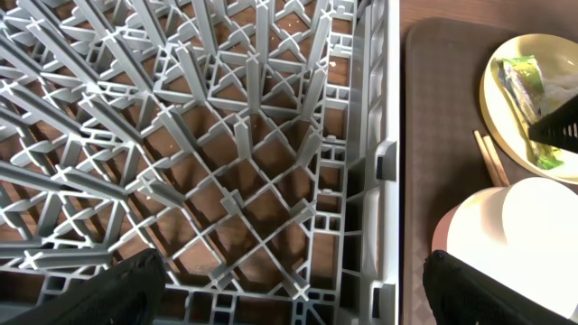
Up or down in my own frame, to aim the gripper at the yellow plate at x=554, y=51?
up
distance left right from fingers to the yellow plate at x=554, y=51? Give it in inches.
right by 12.6 in
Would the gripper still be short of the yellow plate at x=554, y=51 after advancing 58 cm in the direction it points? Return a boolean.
false
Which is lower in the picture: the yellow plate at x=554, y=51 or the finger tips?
the finger tips
